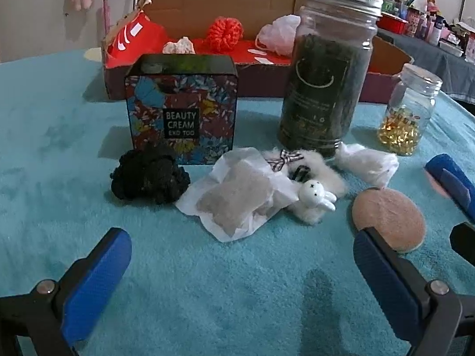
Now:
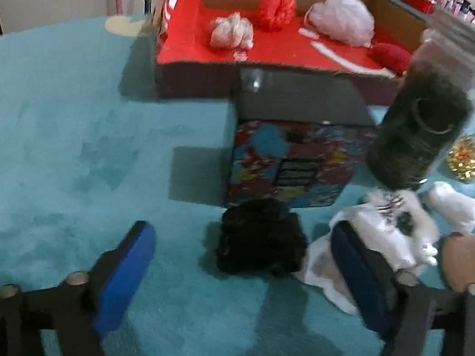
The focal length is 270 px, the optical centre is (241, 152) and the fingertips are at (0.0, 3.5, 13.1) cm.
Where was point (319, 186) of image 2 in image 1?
[207, 139]
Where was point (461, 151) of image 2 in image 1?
[389, 123]
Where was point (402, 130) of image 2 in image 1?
[294, 95]
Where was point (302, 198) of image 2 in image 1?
[196, 153]
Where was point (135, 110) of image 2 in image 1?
[91, 107]
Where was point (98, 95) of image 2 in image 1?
[66, 100]
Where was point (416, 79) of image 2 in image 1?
[297, 47]
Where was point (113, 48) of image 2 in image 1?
[85, 69]
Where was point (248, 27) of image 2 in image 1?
[190, 45]
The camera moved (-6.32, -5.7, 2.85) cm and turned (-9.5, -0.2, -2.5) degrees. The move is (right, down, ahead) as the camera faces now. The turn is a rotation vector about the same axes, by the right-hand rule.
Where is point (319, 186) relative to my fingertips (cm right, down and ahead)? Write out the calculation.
Match in image 1: (207, 139)
Lens distortion: small
Without the rotation = (207, 139) rotated by (9.5, 0.2, 2.5) degrees = (209, 92)
Shift in x = 209 - 319 = -110 px
Pixels from centre = 209 - 241 = -32 px
Depth = (focal length * move right - pixels from centre * move ahead) / shift = (270 * (-6.32) - (-32) * 2.85) / (-110) = (-1706.4 - (-91.2)) / (-110) = -1615.2 / (-110) = 14.7 cm
Right of the camera: about 4.4 cm
Down from the camera: about 1.9 cm
Offset = (right, down, depth) - fingertips = (4.4, 1.9, 14.7) - (0.0, 3.5, 13.1) = (4.4, -1.6, 1.6) cm
Between the fingers? no
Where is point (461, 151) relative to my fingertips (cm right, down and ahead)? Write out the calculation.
Match in image 1: (389, 123)
Lens distortion: large, but it has little effect on this depth
Without the rotation = (389, 123) rotated by (9.5, 0.2, 2.5) degrees = (397, 83)
Shift in y = 83 - 151 = -68 px
Pixels from centre = 83 - 152 = -69 px
Depth = (focal length * move down - pixels from centre * move ahead) / shift = (270 * (-5.7) - (-69) * 2.85) / (-68) = (-1539 - (-196.65)) / (-68) = -1342.35 / (-68) = 19.7 cm
Right of the camera: about 21.1 cm
Down from the camera: about -0.1 cm
Offset = (right, down, depth) - fingertips = (21.1, -0.1, 19.7) - (0.0, 3.5, 13.1) = (21.1, -3.6, 6.6) cm
Between the fingers? no
